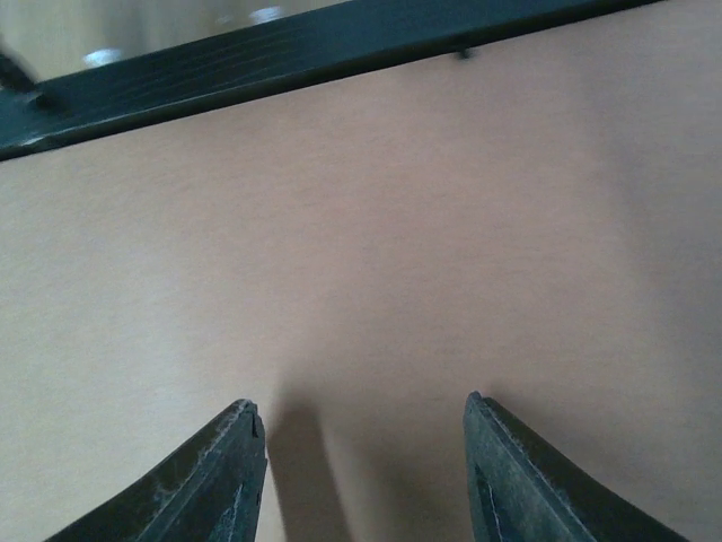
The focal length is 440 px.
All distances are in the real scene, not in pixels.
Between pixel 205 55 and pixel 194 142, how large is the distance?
0.023 metres

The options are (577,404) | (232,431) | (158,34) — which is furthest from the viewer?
(158,34)

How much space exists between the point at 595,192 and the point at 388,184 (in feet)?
0.163

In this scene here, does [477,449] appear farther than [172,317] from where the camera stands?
No

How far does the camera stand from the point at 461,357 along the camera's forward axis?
0.102 metres

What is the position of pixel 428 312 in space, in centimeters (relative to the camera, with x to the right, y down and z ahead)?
(1.5, 0.9, 10.5)

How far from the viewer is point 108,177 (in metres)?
0.123

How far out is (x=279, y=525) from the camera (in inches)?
3.92

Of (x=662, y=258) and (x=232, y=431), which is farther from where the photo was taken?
(x=662, y=258)

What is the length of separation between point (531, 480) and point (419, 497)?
0.142ft

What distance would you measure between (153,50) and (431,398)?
0.145 meters

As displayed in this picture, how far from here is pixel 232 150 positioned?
0.120 m

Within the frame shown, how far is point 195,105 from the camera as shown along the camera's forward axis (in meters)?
0.120

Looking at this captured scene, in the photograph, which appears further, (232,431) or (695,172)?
(695,172)

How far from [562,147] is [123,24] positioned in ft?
0.496

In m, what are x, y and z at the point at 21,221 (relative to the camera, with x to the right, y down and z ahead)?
(-0.097, -0.015, 0.124)

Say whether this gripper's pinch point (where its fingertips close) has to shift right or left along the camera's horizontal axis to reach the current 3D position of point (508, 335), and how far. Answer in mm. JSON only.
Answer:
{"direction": "right", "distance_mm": 33}

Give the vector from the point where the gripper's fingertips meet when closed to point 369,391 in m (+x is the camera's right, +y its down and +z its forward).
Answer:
(0.001, -0.005, 0.007)

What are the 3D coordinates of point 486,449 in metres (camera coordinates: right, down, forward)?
(0.022, 0.031, 0.076)

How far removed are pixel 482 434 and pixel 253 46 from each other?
0.361 ft

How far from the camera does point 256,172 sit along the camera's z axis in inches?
4.63

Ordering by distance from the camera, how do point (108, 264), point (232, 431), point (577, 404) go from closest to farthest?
point (232, 431) → point (577, 404) → point (108, 264)

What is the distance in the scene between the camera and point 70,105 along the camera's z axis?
122mm

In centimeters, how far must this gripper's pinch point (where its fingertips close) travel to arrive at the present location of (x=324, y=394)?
1.4

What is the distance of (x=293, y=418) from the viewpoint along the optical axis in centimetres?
10.4

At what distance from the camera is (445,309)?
0.342ft

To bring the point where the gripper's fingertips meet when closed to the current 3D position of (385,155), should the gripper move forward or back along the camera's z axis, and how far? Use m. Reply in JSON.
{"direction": "forward", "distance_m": 0.018}
